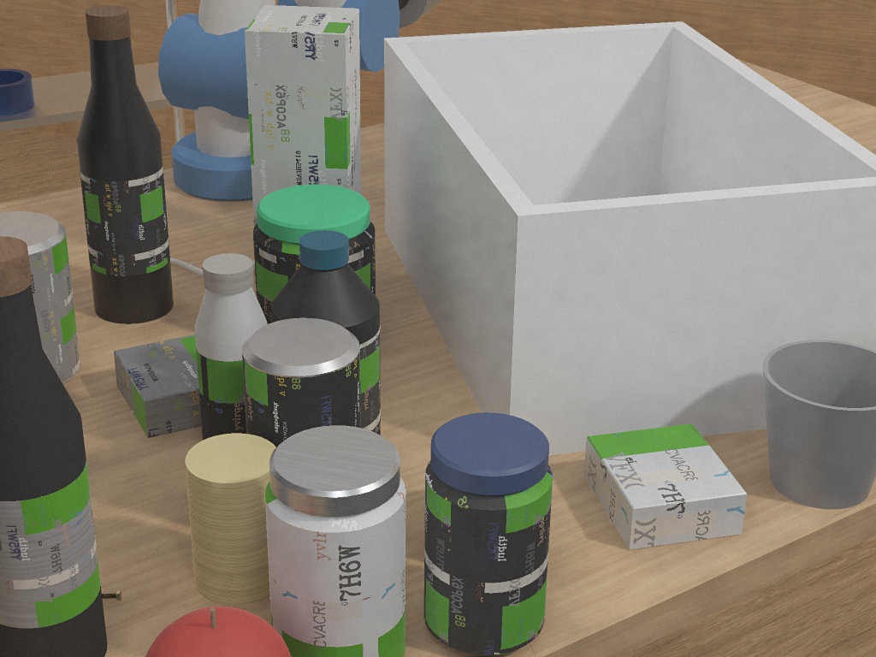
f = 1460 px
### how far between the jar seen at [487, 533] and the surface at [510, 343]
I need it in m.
0.203 metres

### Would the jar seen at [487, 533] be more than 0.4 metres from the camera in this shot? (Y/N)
Y

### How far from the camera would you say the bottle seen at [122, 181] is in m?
1.046 metres

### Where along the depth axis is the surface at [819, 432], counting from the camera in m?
0.858 metres

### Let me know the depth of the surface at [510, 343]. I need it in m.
0.902 metres

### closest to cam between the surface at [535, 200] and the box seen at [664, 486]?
the box seen at [664, 486]

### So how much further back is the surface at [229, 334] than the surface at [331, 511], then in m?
0.191 metres

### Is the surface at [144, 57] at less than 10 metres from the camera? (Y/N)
Y

